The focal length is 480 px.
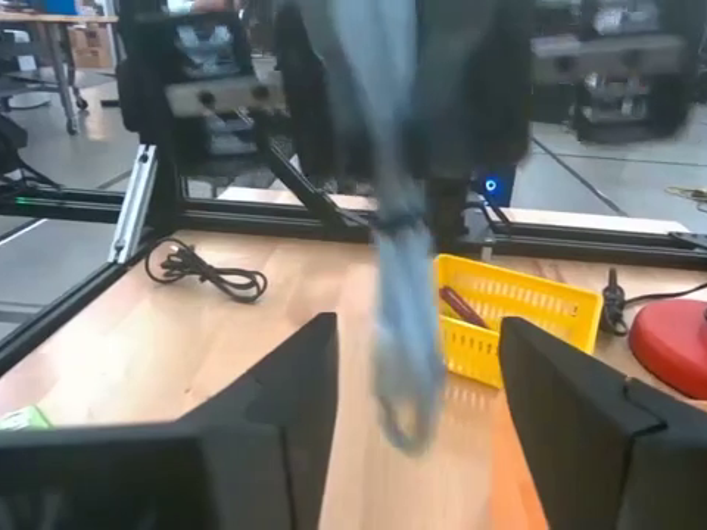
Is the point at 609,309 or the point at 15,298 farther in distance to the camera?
the point at 15,298

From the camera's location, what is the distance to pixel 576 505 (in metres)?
0.073

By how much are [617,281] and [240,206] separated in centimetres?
49.5

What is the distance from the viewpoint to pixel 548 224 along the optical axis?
65.6 cm

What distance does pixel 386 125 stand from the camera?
0.315 ft

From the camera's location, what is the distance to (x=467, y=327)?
356mm

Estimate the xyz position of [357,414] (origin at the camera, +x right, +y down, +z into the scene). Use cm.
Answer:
(0.3, 10.8, 34.8)

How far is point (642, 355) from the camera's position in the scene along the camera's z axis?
1.318ft

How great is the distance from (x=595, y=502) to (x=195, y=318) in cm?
42.9

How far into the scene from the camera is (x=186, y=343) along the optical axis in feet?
1.379

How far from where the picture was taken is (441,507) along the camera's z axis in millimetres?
280

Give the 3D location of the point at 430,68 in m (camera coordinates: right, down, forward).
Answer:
(0.017, -0.042, 0.101)

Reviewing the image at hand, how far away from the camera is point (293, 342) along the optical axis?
0.087 meters

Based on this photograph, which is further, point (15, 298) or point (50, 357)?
point (15, 298)

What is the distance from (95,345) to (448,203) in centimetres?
40.1

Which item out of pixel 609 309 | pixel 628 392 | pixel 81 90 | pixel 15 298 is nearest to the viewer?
pixel 628 392

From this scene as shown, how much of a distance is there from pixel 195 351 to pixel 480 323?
25.0 centimetres

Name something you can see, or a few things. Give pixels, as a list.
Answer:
- blurred cord (399, 295)
